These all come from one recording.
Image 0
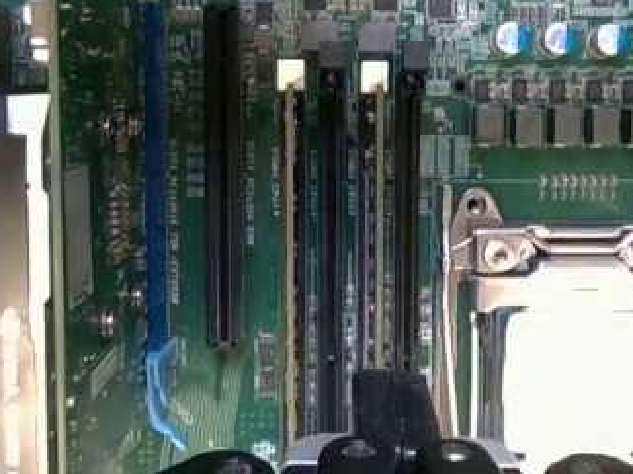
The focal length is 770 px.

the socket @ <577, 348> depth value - 20.8 cm
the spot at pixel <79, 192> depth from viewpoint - 14.7 cm
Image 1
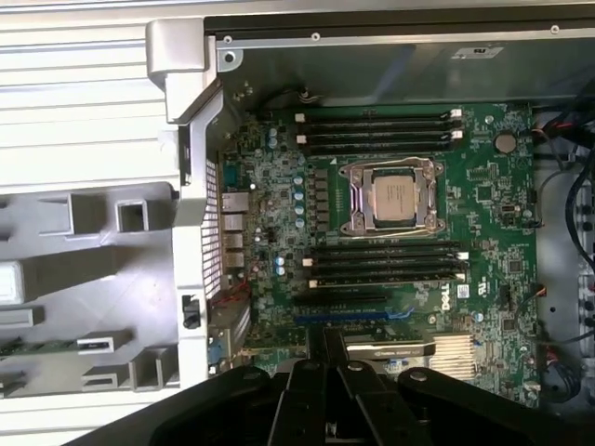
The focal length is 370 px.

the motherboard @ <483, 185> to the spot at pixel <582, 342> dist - 18.3 cm
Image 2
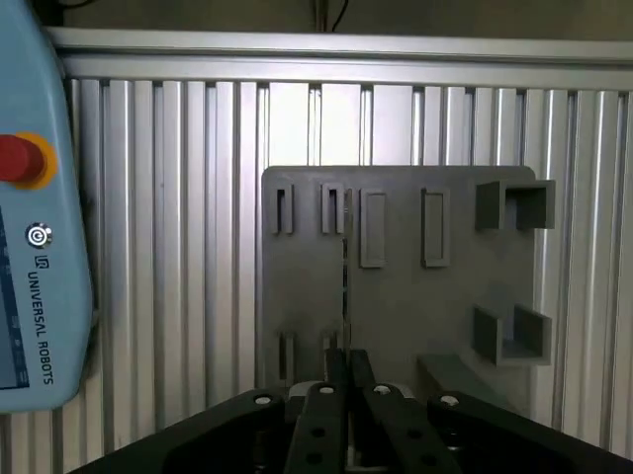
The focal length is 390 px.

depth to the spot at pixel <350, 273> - 29.3 cm
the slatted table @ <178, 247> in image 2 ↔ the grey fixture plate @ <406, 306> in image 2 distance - 17.9 cm
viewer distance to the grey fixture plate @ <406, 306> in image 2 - 29.5 cm
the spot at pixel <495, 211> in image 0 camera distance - 20.7 cm
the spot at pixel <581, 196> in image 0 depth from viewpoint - 20.8 cm
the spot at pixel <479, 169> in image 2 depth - 29.2 cm
